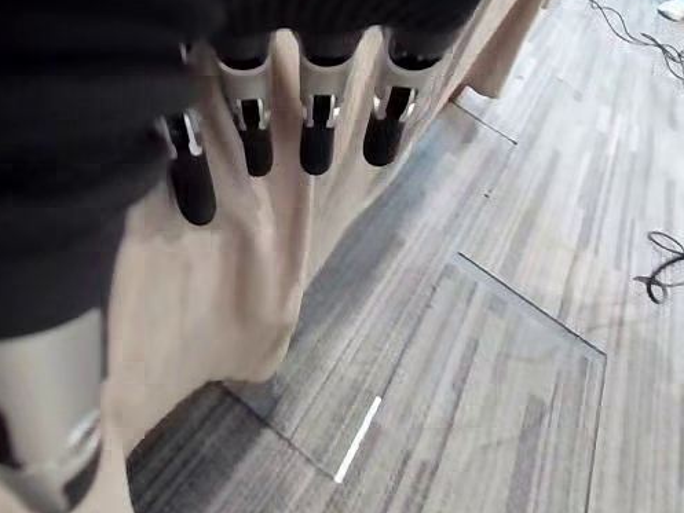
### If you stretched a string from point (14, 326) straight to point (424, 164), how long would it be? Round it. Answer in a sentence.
The distance is about 0.93 m.

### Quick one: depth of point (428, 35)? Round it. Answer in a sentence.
The camera is 0.09 m from point (428, 35).

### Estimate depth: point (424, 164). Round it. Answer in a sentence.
It's 0.94 m away.

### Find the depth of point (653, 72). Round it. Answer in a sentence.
It's about 1.55 m away.

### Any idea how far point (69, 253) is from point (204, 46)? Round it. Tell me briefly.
About 0.11 m, straight-line.

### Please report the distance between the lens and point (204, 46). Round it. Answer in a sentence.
It's 0.14 m away.

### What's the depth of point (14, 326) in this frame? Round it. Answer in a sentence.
That's 0.06 m.

